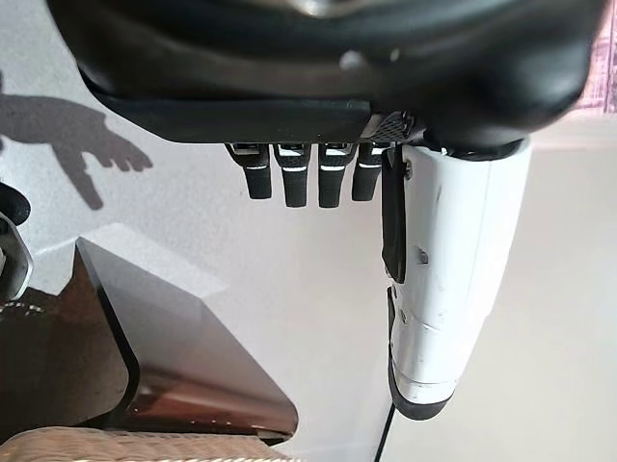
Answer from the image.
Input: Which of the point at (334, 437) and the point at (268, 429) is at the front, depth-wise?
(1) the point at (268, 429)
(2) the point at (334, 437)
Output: 1
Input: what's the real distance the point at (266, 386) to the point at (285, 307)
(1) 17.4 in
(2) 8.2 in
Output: 1
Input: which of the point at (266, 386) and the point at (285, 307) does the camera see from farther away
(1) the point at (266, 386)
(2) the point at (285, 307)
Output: 2
